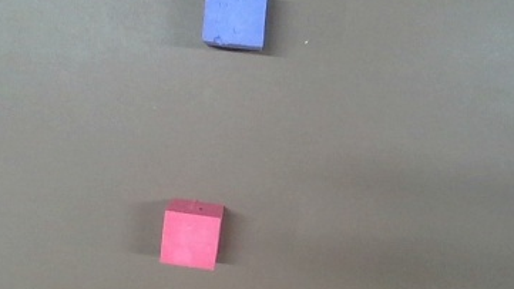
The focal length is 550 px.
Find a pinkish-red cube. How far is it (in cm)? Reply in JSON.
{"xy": [191, 237], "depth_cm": 59.3}
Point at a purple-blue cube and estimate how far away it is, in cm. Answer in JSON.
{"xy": [235, 16], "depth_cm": 54.9}
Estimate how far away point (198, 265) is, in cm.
60.0
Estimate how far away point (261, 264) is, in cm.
65.9
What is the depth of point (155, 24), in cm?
60.8
